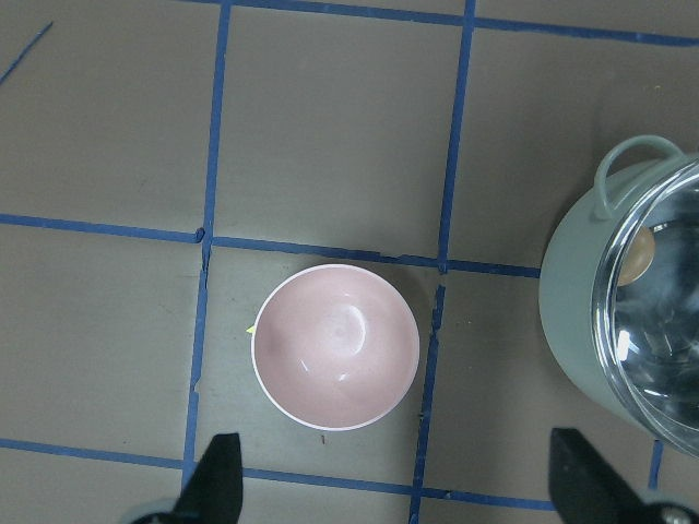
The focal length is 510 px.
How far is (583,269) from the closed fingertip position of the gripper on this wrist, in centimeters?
30.2

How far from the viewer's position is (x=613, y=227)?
38.1 centimetres

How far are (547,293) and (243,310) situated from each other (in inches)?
11.68

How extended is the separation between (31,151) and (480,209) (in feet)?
1.497

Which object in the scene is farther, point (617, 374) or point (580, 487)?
point (617, 374)

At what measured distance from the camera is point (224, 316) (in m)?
0.516

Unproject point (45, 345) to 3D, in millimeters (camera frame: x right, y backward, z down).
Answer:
(-320, -522, 88)

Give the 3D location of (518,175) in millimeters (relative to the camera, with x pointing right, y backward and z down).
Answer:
(162, -499, -85)

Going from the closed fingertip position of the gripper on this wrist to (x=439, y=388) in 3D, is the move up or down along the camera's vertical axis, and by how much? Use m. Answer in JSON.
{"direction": "down", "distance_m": 0.071}

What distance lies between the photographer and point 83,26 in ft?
1.643

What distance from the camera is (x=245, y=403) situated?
20.50 inches

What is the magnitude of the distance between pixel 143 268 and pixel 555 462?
463 mm

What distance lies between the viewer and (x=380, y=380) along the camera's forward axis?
0.480m

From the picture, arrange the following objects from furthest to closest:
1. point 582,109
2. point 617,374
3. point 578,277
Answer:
point 582,109
point 578,277
point 617,374

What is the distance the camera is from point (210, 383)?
520 millimetres

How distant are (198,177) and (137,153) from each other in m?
0.066

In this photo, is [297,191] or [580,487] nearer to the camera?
[580,487]

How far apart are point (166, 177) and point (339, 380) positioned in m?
0.267

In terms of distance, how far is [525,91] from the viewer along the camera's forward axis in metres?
0.494

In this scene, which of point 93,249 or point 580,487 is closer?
point 580,487

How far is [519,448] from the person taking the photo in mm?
516

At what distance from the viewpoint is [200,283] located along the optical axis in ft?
1.687

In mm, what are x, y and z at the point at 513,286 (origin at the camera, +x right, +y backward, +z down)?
(160, -507, 26)

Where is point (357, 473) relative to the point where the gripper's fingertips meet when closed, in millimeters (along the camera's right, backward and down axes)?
(-8, -362, 161)

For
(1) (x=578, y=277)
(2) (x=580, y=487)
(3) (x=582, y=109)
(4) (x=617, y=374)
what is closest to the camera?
(2) (x=580, y=487)

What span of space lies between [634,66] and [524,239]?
198 mm

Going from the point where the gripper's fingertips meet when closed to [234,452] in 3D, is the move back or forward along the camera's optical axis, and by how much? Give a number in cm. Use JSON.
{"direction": "back", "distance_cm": 2.3}
